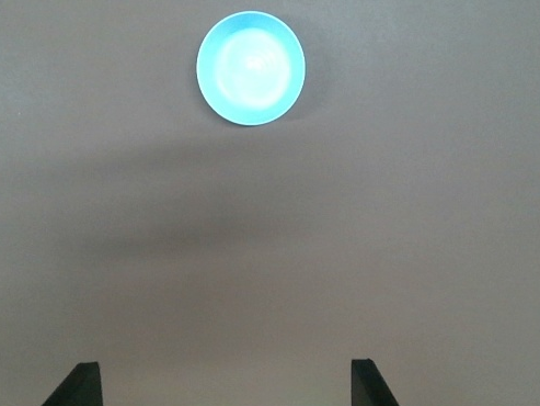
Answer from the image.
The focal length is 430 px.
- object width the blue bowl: 12 centimeters
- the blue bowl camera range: 50 centimeters
